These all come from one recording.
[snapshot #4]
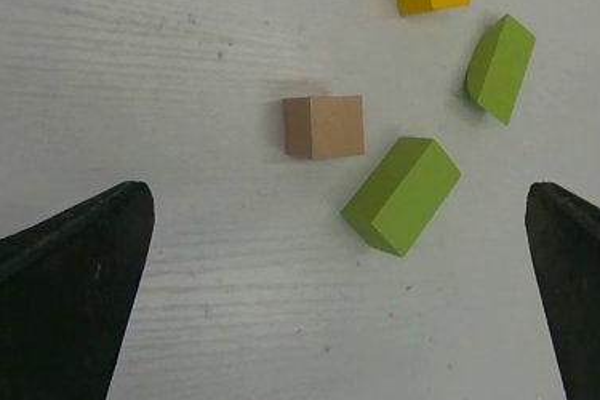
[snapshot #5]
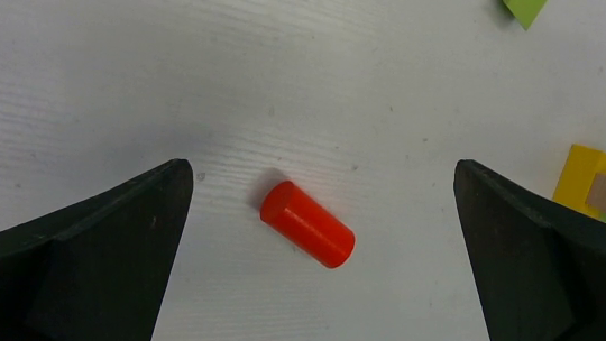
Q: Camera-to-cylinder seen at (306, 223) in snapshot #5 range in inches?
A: Approximately 8.6 inches.
